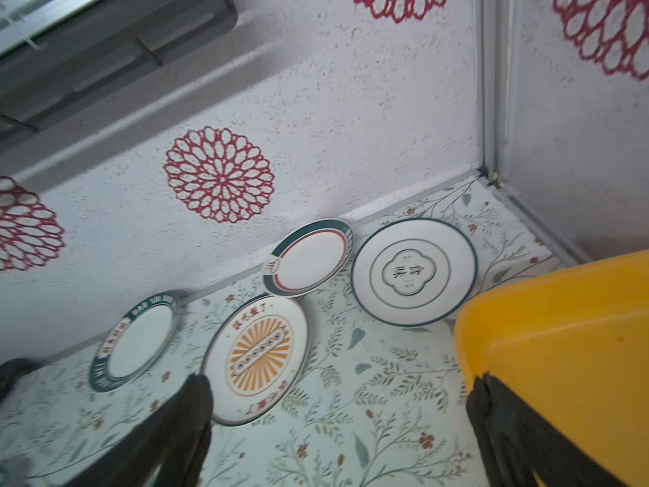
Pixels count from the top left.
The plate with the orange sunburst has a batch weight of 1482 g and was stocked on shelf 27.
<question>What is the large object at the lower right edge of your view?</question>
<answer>It is a yellow bin-like container, only partly in view.</answer>
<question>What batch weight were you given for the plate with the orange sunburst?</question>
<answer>The batch weight given for that plate is 1482 g.</answer>
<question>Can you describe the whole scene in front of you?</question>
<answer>Four decorated plates lie on a surface covered with a leafy, floral pattern, and part of a yellow container is at the right. Behind them are pale walls with red decorative designs, and dark gripper fingers reach in from the bottom of the view.</answer>
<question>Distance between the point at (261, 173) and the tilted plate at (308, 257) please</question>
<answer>0.161 m</answer>
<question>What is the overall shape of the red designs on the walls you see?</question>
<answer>They are round, with looping petal-like outlines that resemble flowers.</answer>
